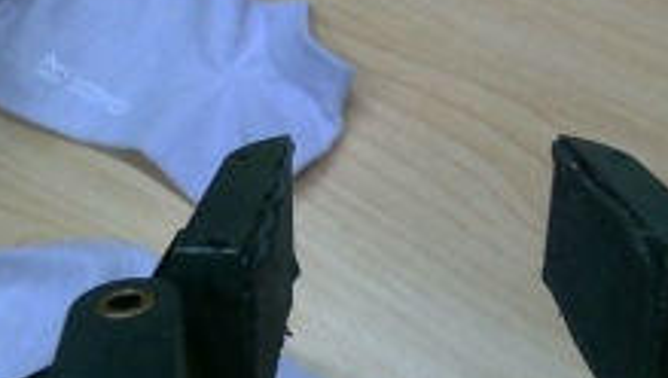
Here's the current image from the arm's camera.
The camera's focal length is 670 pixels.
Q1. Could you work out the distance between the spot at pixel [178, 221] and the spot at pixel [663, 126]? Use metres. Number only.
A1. 0.159

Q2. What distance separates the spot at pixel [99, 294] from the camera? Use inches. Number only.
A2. 2.8

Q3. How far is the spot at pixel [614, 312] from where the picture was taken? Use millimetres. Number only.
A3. 78

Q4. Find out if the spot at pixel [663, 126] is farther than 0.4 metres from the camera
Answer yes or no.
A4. no

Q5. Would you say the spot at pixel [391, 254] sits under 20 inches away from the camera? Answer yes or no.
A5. yes

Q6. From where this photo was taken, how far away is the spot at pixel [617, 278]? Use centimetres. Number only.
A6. 7.6

